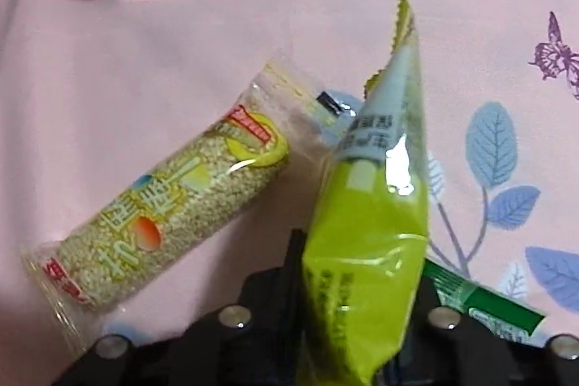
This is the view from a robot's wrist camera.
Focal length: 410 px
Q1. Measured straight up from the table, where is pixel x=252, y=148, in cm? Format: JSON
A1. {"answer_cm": 2.2}

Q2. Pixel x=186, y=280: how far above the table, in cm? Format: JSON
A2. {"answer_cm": 0.0}

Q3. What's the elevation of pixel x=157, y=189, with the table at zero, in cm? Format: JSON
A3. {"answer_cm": 2.2}

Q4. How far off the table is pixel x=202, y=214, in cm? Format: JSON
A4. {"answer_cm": 1.9}

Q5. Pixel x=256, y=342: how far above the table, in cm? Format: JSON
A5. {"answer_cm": 5.9}

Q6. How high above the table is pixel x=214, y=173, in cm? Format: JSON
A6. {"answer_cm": 2.2}

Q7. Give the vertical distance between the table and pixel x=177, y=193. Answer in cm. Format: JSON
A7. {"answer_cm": 2.3}

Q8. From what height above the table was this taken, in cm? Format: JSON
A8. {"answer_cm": 14.4}

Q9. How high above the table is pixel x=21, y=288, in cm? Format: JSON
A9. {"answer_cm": 0.0}

